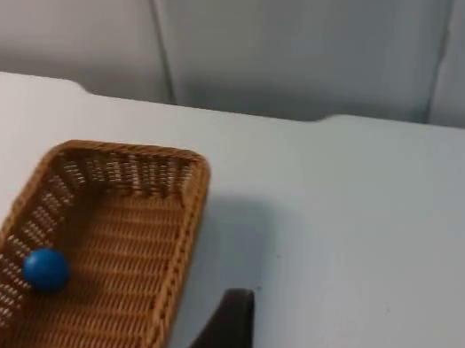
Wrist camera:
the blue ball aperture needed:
1.8in
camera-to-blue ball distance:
20.7in
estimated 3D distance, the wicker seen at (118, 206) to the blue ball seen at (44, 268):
5.2in
